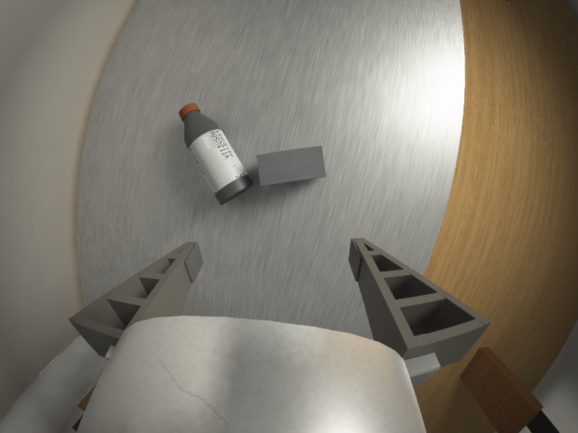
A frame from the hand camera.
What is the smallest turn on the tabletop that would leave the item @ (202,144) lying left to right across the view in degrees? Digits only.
59
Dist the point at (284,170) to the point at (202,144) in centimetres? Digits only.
11.2
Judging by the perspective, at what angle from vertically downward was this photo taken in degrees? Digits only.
9
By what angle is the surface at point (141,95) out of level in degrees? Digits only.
0
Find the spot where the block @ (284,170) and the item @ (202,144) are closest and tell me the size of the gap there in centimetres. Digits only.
1.5
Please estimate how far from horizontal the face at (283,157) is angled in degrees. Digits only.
0
